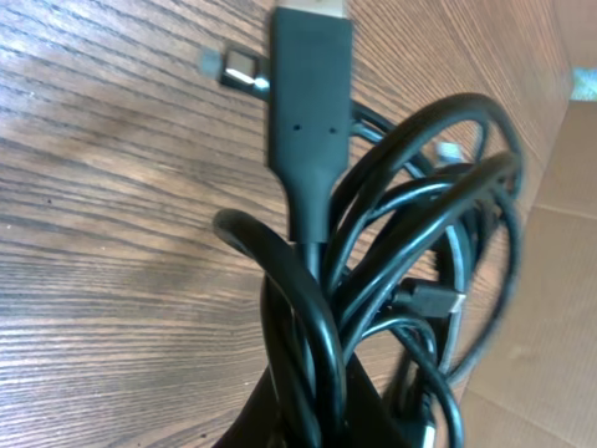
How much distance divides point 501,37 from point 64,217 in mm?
484

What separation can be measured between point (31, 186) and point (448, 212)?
174mm

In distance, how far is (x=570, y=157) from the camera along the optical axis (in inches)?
28.54

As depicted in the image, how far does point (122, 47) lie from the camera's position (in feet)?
0.618

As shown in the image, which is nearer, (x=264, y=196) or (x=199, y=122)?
(x=199, y=122)

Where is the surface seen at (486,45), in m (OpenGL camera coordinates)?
(0.209, 0.198, -0.434)

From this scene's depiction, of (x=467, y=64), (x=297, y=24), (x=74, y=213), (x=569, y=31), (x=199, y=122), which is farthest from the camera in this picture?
(x=569, y=31)

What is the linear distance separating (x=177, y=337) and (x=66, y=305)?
7.2 centimetres

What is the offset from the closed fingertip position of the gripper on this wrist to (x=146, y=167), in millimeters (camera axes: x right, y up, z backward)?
(-83, 63, -117)

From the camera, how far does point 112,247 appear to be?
212 millimetres

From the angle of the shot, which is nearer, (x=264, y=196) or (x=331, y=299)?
(x=331, y=299)

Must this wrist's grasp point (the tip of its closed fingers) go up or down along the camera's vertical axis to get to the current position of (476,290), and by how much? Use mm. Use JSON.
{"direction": "down", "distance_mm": 76}

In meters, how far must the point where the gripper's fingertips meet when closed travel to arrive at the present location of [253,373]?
0.240

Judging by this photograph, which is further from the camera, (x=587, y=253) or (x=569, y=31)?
(x=587, y=253)

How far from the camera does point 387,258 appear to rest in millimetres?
84

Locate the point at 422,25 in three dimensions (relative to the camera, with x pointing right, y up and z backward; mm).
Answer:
(107, 171, -341)

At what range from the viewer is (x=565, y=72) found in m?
0.669

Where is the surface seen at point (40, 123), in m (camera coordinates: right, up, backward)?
(-0.108, 0.042, -0.175)

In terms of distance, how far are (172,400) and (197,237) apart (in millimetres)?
111

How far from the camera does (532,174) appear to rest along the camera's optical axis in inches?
27.35

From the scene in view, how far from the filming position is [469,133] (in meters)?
0.432

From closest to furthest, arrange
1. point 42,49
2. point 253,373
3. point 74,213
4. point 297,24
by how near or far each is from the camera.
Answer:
point 297,24 < point 42,49 < point 74,213 < point 253,373

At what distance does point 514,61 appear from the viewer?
0.501m

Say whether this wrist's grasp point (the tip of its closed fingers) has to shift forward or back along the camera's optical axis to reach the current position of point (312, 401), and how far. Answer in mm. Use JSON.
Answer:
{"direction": "back", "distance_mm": 19}

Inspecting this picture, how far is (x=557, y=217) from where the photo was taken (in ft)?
2.364

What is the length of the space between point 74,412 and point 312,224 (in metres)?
0.211
